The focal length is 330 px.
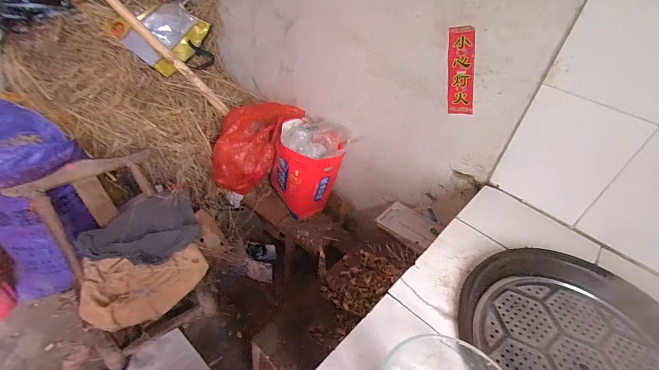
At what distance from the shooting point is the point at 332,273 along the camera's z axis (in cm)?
111.3

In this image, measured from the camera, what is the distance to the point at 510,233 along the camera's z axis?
0.95 meters

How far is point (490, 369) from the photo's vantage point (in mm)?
519

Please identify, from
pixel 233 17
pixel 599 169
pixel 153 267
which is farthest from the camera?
pixel 233 17

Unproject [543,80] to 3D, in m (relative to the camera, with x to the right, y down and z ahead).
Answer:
(0.564, -0.277, 0.878)

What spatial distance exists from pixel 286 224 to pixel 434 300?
3.384ft

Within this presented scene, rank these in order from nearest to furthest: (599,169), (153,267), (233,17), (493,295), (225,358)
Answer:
(493,295) → (599,169) → (153,267) → (225,358) → (233,17)

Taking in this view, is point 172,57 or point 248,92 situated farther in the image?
point 248,92

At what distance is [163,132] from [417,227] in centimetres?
116.1

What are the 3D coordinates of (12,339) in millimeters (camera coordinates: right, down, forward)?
(-1425, 698, 1494)

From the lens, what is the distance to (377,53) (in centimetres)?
121.8

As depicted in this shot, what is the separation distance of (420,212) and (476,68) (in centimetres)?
60.4

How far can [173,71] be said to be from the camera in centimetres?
153.3

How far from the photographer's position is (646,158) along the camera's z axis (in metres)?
0.81

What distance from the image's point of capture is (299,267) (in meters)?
1.63

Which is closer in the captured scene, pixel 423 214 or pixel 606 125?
pixel 606 125

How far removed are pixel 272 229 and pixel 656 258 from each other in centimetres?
144.3

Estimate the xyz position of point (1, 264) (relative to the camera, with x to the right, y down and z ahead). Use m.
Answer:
(-1.373, 0.335, 1.389)

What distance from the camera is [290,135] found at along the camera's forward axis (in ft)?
4.62

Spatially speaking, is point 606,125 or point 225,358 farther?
point 225,358

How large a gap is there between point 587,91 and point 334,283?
2.854 feet

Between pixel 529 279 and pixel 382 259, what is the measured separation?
0.43 m

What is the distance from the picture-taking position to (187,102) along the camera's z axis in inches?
61.64
